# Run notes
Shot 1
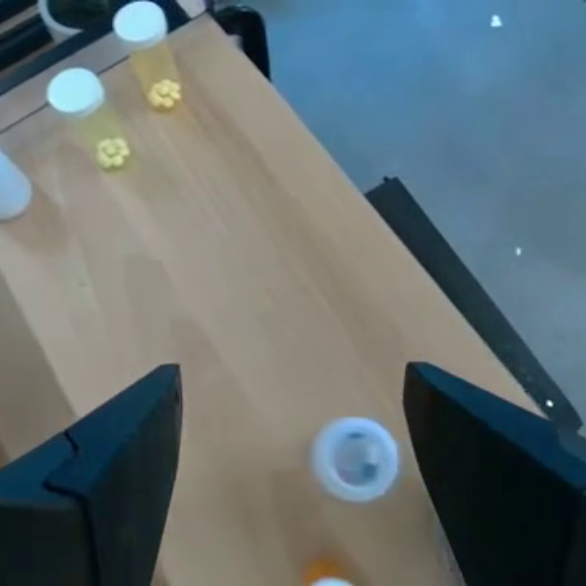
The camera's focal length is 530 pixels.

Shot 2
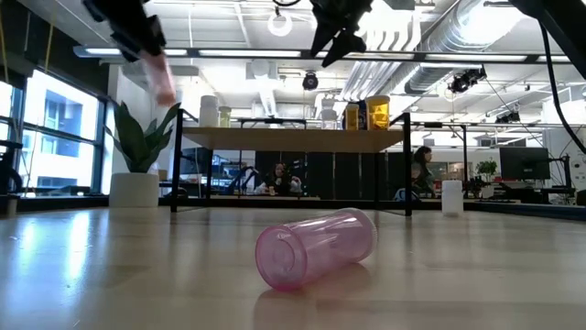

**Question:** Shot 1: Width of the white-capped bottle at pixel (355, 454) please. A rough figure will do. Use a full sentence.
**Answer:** The width across the white-capped bottle at pixel (355, 454) works out to 3 cm.

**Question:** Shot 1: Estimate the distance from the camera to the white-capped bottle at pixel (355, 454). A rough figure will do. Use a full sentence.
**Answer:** Relative to the camera, the white-capped bottle at pixel (355, 454) sits at a depth of 20 cm.

